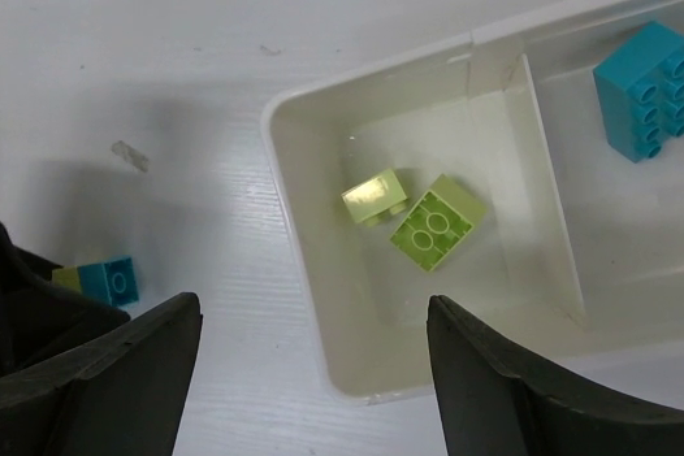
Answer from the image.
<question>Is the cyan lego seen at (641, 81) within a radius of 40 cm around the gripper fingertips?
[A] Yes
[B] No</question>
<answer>A</answer>
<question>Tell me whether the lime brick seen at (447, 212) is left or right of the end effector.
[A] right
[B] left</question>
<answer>A</answer>
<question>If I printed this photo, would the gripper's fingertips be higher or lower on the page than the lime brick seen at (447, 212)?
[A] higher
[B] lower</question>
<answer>B</answer>
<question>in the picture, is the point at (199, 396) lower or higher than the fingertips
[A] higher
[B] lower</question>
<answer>B</answer>
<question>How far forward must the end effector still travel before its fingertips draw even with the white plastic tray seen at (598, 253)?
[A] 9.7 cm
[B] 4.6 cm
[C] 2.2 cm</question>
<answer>A</answer>
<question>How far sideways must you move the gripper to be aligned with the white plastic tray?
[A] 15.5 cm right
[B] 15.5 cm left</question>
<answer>A</answer>
